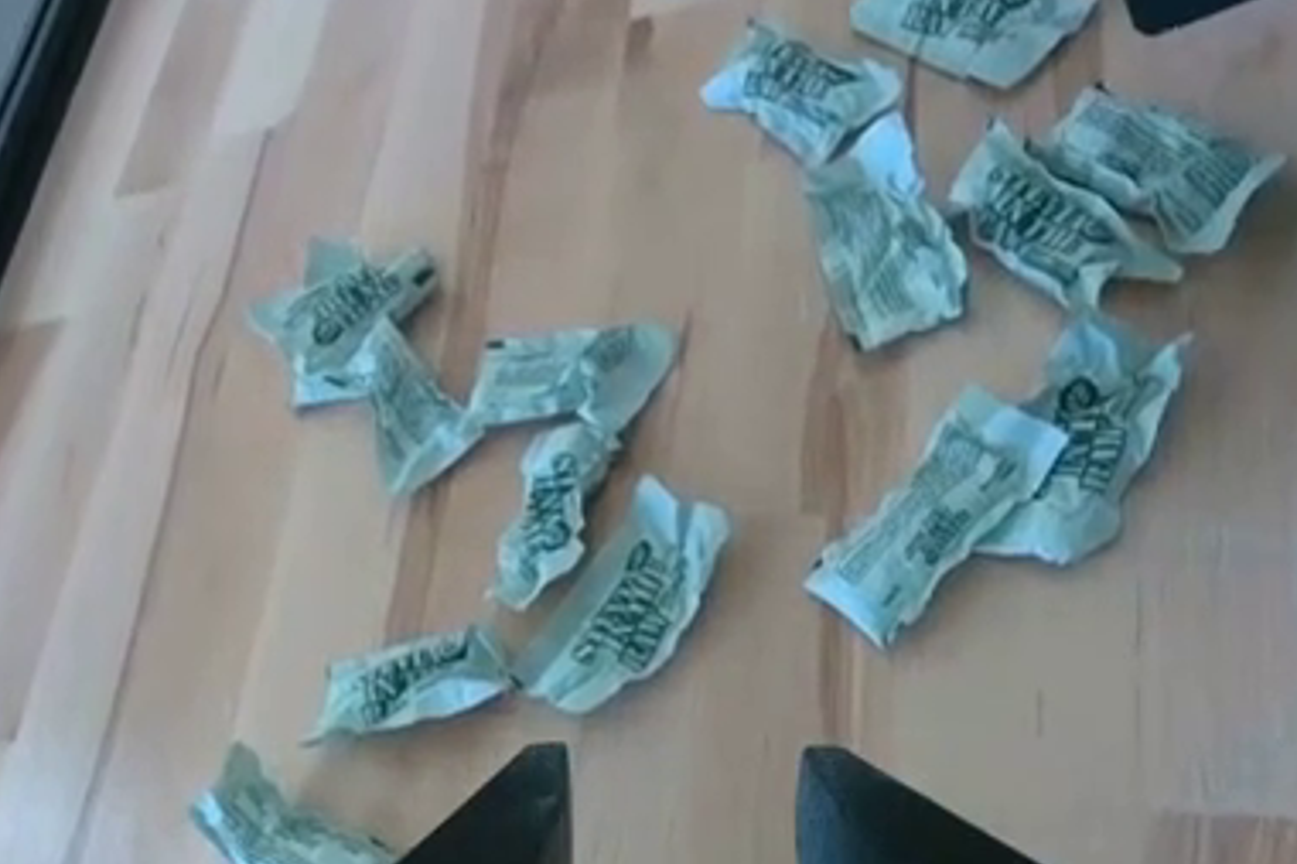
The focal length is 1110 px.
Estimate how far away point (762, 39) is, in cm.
30.1
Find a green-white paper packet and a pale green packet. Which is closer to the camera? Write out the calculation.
Green-white paper packet: pixel (612, 636), depth ≈ 25.2 cm
Pale green packet: pixel (1110, 380), depth ≈ 22.3 cm
Comparison: 22.3 < 25.2
Closer: pale green packet
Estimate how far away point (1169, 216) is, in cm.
23.3
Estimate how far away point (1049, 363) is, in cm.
23.1
